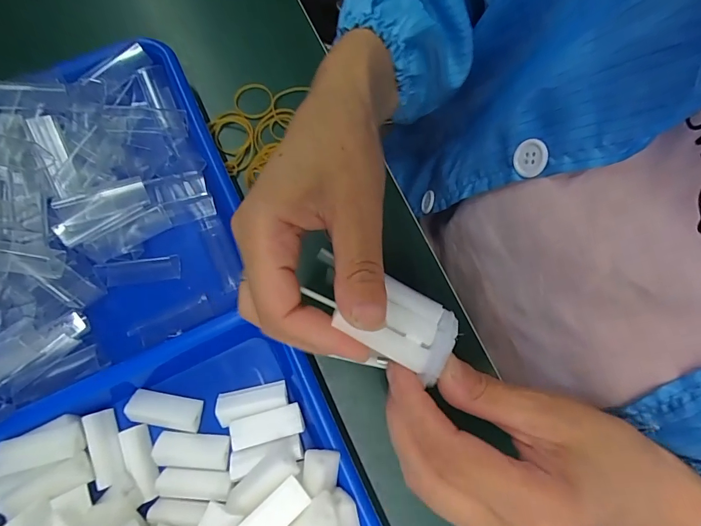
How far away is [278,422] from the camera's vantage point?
0.259m

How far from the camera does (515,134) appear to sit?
8.88 inches

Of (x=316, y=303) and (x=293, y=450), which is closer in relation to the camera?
(x=316, y=303)

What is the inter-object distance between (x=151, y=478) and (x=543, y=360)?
0.855 ft

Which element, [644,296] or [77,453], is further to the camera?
[77,453]

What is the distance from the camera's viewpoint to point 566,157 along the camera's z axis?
0.202m

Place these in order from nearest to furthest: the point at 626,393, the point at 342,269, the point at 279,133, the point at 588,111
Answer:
the point at 342,269 < the point at 588,111 < the point at 626,393 < the point at 279,133

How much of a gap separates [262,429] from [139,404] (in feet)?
0.270

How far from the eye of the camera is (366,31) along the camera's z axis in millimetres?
211

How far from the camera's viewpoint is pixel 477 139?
0.899 feet

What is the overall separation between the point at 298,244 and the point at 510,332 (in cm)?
18.8

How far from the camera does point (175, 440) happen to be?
26.3 centimetres

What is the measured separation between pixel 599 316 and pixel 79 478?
1.012 feet

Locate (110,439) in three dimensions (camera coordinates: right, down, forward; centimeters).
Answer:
(-15.6, 11.5, 26.1)

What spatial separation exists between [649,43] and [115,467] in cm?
35.7

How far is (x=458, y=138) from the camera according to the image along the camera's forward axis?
30.8cm

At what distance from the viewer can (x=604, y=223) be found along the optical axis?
0.197m

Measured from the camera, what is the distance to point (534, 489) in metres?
0.150

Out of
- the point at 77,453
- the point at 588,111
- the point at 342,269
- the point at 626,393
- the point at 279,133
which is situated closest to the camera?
the point at 342,269

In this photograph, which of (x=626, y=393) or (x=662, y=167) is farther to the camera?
(x=626, y=393)

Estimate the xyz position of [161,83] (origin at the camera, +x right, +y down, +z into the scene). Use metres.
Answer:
(-0.157, -0.149, 0.334)

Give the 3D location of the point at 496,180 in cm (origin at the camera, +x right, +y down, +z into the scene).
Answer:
(8.9, -5.0, 24.6)

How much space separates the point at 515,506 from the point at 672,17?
0.194 meters
